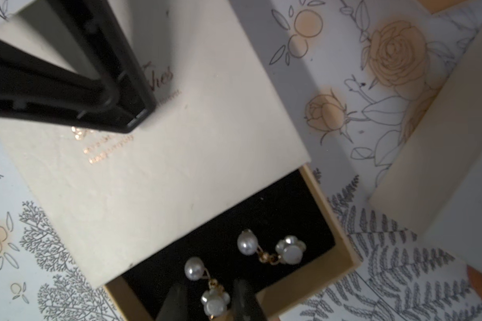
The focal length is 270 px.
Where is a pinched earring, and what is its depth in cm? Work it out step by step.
Position in the image: (215, 298)
Edge pixels: (192, 257), (222, 314)
Span in pixels = sqrt((222 - 192)^2 + (314 - 257)^2) = 64 px
Physical span ≈ 2.5 cm
Depth = focal length * physical span / span in pixels = 270 * 2.5 / 64 = 10.5 cm
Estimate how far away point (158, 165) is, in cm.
9.3
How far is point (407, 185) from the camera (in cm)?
11.3
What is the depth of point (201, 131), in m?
0.09
